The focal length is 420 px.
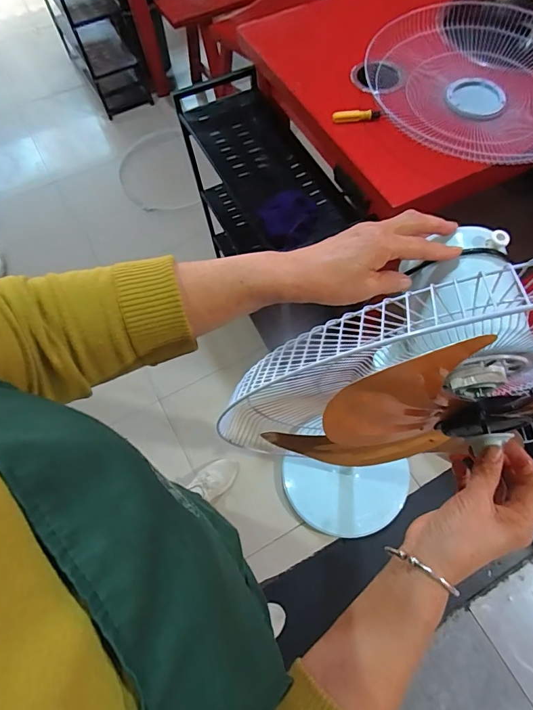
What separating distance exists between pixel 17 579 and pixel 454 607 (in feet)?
4.159

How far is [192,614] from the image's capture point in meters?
0.208

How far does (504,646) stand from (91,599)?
125.4 cm

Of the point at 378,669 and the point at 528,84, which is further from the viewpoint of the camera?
the point at 528,84

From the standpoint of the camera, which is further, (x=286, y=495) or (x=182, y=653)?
(x=286, y=495)

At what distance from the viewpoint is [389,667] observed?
28.3 cm

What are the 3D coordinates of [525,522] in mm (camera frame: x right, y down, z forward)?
(208, 135, 315)

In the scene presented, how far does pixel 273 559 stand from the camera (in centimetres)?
116.1

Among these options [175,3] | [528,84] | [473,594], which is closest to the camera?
[528,84]

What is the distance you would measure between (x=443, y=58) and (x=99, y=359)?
3.570ft

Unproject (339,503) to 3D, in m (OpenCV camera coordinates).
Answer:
(0.215, 0.435, 1.176)

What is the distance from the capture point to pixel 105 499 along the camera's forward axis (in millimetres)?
223

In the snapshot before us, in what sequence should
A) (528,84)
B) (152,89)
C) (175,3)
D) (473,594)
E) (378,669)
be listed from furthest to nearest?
(152,89) → (175,3) → (473,594) → (528,84) → (378,669)

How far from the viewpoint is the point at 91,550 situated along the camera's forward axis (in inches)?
7.88

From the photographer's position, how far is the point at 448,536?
1.029 ft

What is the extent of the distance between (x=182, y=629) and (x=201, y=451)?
1125 millimetres

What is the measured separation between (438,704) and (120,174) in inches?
86.22

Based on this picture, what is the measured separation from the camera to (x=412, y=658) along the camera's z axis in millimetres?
277

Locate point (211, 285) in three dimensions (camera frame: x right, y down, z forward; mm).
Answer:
(-43, -55, 339)

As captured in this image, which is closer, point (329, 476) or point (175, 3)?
point (329, 476)

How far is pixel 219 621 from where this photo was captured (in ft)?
0.714

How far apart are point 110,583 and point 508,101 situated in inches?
44.97

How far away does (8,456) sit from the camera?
206mm
